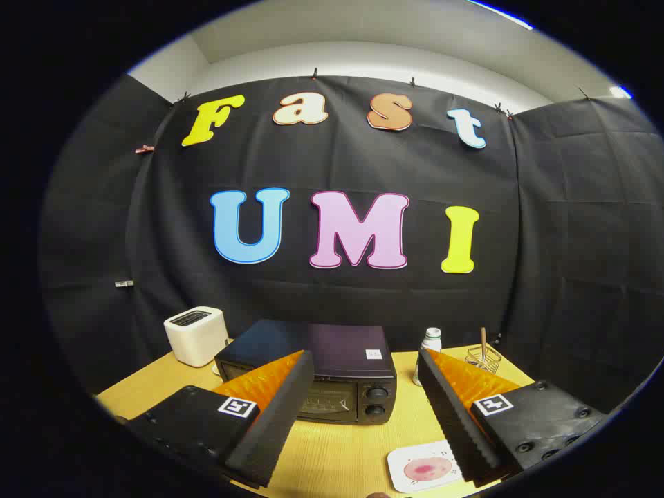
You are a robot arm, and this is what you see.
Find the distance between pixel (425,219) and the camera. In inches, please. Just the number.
32.7
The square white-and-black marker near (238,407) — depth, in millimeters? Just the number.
63
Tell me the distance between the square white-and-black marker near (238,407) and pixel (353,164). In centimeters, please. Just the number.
91.2
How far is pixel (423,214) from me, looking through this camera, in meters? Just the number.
0.832
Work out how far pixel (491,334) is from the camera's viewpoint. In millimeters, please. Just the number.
828
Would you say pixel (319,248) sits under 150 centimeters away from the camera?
yep
